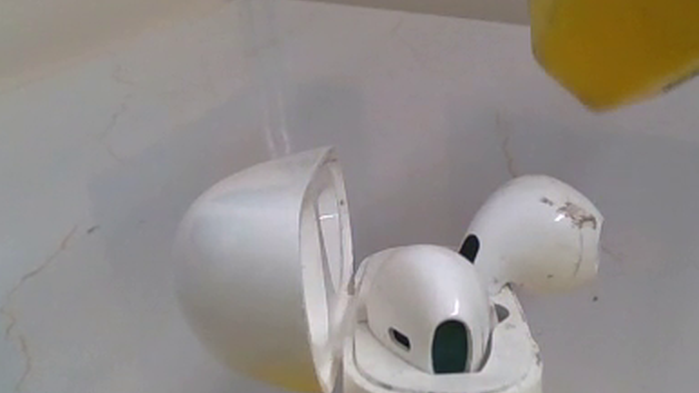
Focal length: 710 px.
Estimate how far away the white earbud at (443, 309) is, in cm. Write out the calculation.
Real size ≈ 1.4 cm
Endpoints: (361, 309), (491, 309)
Size in pixels = 491 − 361 = 130 px
Depth = focal length × real size / size in pixels = 710 × 1.4 / 130 = 7.6 cm
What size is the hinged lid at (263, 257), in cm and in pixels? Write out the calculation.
Real size ≈ 2.5 cm
Endpoints: (255, 377), (270, 162)
Size in pixels = √((270 − 255)² + (377 − 162)²) = 216 px
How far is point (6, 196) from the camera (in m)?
0.414
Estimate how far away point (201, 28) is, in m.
0.681
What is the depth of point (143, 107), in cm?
52.1
